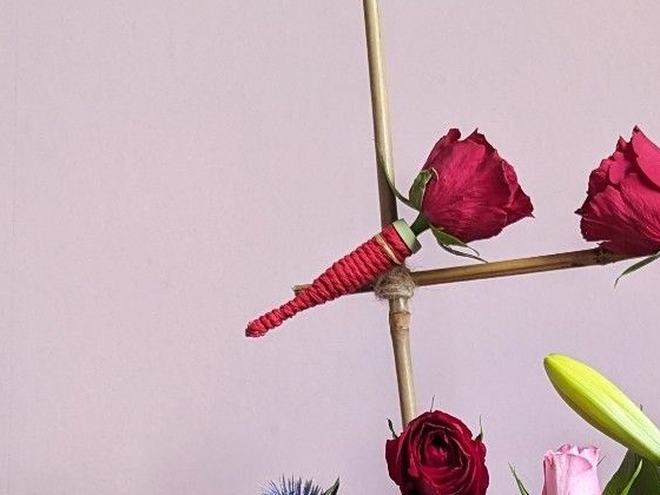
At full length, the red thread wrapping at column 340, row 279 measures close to 9.4 centimeters.
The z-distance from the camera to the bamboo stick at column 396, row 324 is 119.4 centimeters.
